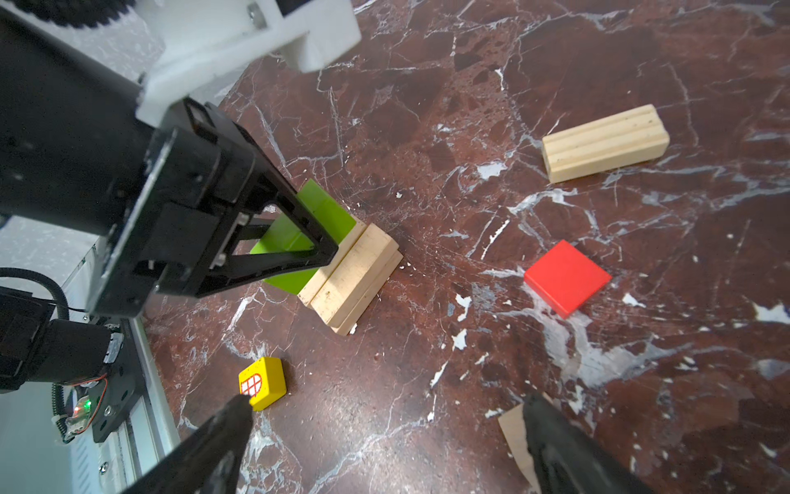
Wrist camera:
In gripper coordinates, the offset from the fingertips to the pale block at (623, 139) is fifteen centimetres right, seven centimetres up and twelve centimetres forward.
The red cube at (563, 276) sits twelve centimetres from the gripper's fingertips.
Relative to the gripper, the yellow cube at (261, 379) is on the left.
